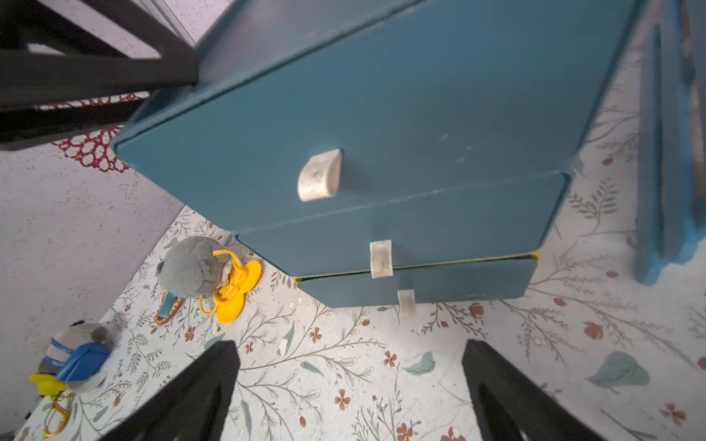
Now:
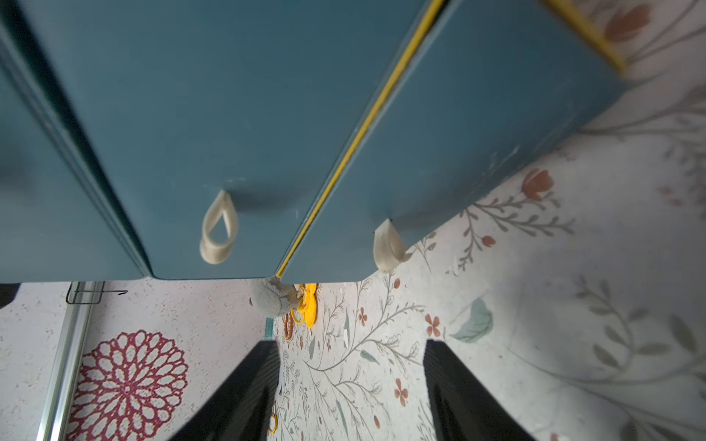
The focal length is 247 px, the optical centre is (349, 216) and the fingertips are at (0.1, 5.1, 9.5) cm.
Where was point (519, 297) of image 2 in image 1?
[453, 358]
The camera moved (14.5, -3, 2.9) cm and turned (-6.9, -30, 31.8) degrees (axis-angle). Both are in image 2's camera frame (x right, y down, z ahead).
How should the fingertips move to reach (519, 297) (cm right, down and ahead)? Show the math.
Match in image 1: (453, 358)
Lens distortion: small
Without the rotation = (453, 358) rotated by (6.9, 30, -31.8) degrees = (759, 232)
Disparity in x = 759 - 519 = 240 px
Pixels from centre = 759 - 349 = 410 px
Depth = (focal length * move right - pixels from centre * move ahead) / disparity = (247 * 14.5 - 410 * 2.9) / 240 = (3581.5 - 1189) / 240 = 2392.5 / 240 = 10.0 cm
Right of the camera ~ 6.8 cm
Down from the camera ~ 3.1 cm
Offset = (right, down, depth) - fingertips = (6.8, 3.1, 10.0) - (0.1, 5.1, 9.5) = (6.7, -2.0, 0.5) cm
If I closed now, would that point be between the fingertips? no
